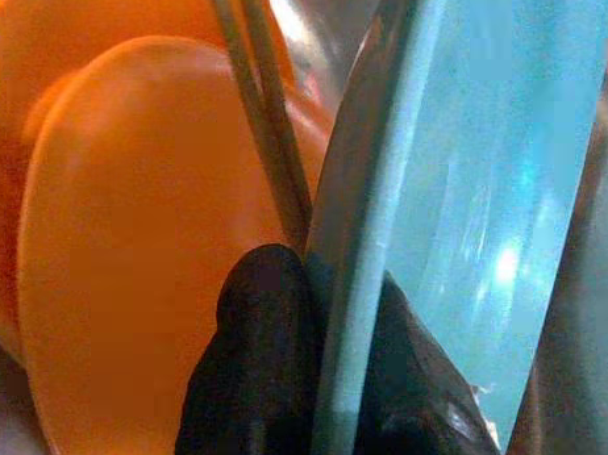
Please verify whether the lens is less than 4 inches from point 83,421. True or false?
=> False.
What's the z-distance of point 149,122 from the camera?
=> I'd estimate 187 millimeters.
